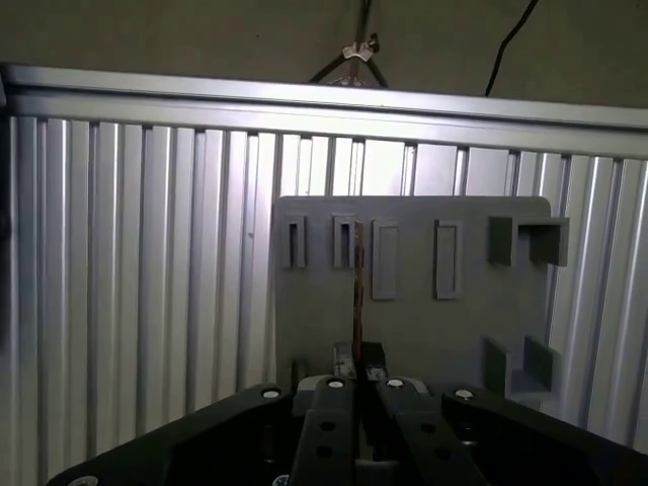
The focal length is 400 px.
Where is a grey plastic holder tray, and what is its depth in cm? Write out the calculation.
Location: (456, 265)
Endpoints: (275, 295), (546, 299)
Size in pixels = √((546 - 275)² + (299 - 295)²) = 271 px
Physical size ≈ 20.6 cm
Depth = focal length · physical size / size in pixels = 400 · 20.6 / 271 = 30.4 cm
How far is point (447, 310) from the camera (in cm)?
30.2
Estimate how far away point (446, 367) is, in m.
0.306
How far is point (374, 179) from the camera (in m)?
0.301
